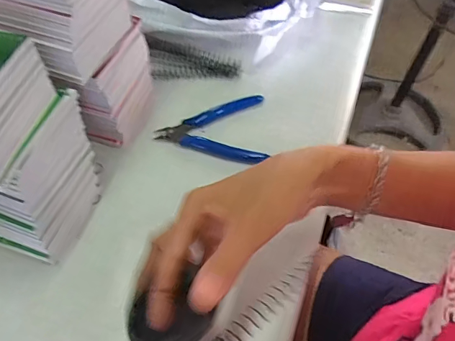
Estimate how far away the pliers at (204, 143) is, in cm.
43.7
